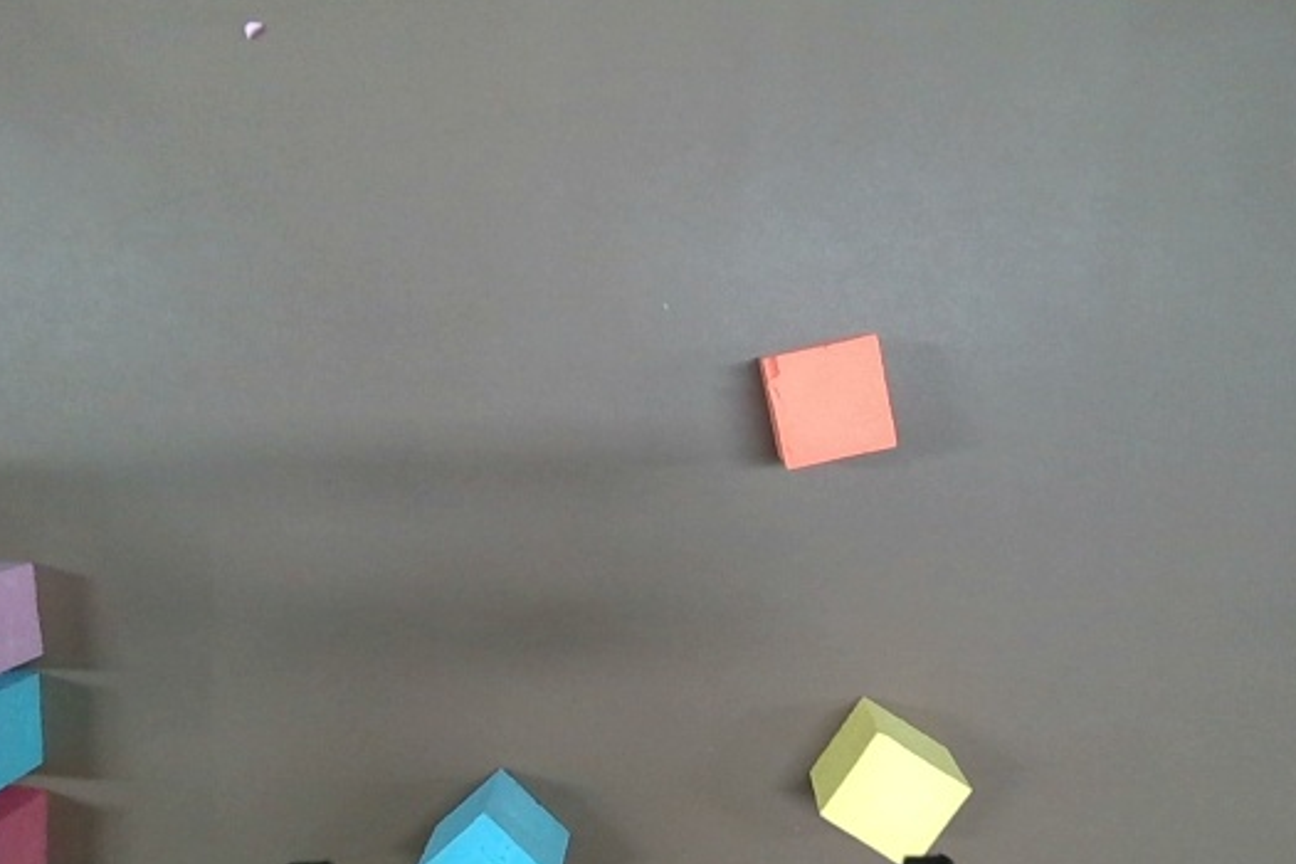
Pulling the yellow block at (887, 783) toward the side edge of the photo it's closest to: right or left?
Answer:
Right.
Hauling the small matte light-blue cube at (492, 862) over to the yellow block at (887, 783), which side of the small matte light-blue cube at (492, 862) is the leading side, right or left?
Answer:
Right.
